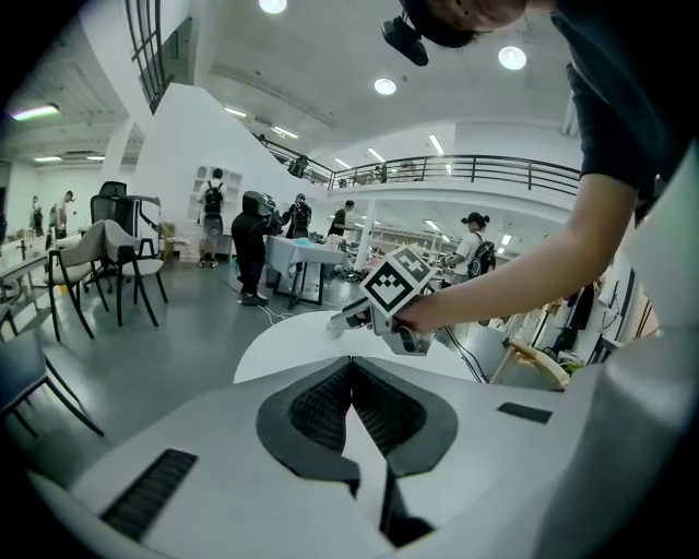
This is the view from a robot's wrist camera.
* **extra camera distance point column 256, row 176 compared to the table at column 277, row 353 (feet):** 9.5
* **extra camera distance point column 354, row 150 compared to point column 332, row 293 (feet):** 13.4
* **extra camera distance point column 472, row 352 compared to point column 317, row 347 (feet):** 4.7
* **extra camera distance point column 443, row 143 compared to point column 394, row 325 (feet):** 15.3
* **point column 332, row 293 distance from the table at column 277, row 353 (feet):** 8.7
